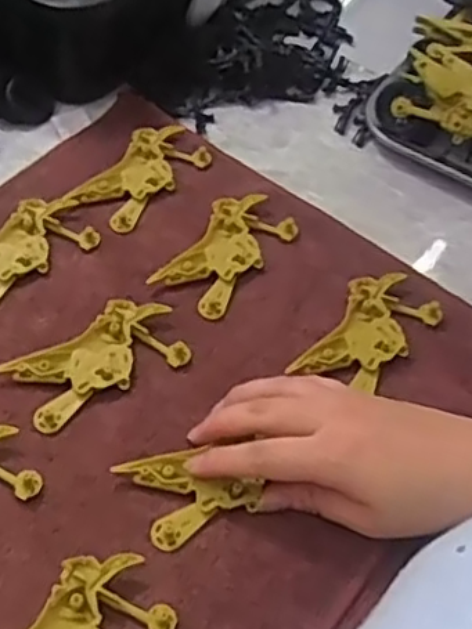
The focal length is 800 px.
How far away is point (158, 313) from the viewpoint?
0.484 m

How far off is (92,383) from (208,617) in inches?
5.49

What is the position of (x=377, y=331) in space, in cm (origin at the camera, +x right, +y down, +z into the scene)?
(8.5, 0.9, 50.1)

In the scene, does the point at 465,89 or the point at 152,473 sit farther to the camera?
the point at 465,89

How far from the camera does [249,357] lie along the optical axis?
49.0 centimetres

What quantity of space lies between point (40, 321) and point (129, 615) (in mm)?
183

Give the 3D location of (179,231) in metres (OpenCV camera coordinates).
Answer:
(-0.039, -0.056, 0.537)

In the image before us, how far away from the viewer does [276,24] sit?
699mm

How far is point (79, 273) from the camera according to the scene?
507 millimetres

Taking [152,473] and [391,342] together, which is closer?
[152,473]

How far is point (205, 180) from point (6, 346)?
19.1 cm

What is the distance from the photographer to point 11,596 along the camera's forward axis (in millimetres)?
386

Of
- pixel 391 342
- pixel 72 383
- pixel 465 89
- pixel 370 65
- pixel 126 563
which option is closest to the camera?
pixel 126 563

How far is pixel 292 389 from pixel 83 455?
11.8 cm

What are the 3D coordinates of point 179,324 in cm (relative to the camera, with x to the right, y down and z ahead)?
(-3.5, 0.5, 49.3)

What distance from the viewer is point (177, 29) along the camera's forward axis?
0.612m

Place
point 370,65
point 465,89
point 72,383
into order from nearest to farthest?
point 72,383
point 465,89
point 370,65

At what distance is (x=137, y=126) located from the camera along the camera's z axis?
1.936 feet

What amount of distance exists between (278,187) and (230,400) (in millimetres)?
193

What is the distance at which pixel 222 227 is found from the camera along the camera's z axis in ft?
1.759

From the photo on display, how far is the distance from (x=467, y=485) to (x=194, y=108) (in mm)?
364

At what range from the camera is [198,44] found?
2.043 feet

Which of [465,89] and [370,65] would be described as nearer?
[465,89]
